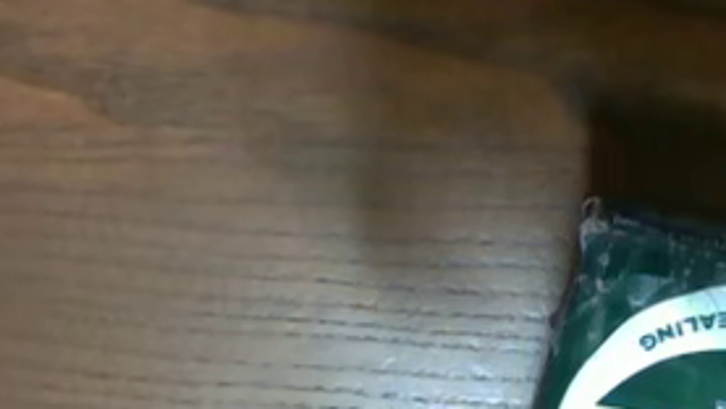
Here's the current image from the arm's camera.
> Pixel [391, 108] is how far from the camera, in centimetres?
Roughly 14.7 centimetres from the viewpoint.
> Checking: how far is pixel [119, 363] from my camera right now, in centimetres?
Its depth is about 16.7 centimetres.
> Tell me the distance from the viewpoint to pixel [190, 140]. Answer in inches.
6.2 inches or so.
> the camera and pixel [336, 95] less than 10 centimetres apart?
nope
